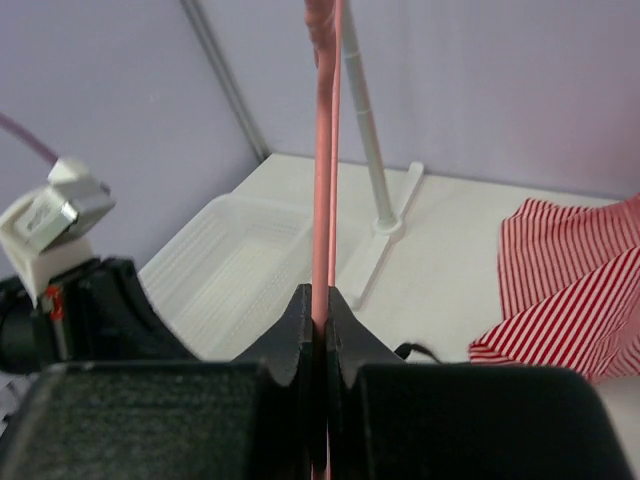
Question: Tell me the distance from the viewpoint to the point at <276, 278>. Report lengths in millimeters. Tell me briefly.
Answer: The point at <276, 278> appears at a camera distance of 634 mm.

Question: Tell me the distance from the viewpoint to the point at <10, 332>. Report lengths in millimeters. Tell me briefly.
Answer: The point at <10, 332> appears at a camera distance of 240 mm.

Question: Tell me the distance from the viewpoint to the point at <140, 19>. Report lengths in millimeters. Tell me briefly.
Answer: The point at <140, 19> appears at a camera distance of 783 mm.

